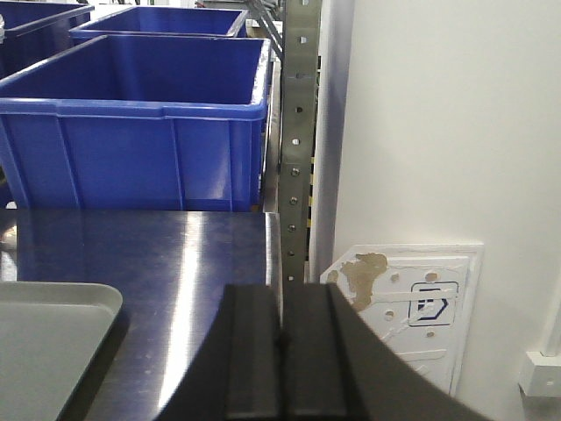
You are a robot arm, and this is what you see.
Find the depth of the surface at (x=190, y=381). About 78 millimeters.
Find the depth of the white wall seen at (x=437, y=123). About 749 millimeters.
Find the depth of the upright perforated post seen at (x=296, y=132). About 668 millimeters.
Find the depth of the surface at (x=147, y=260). About 448 millimeters.
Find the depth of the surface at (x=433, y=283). About 840 millimeters.
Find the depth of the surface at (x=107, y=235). About 495 millimeters.
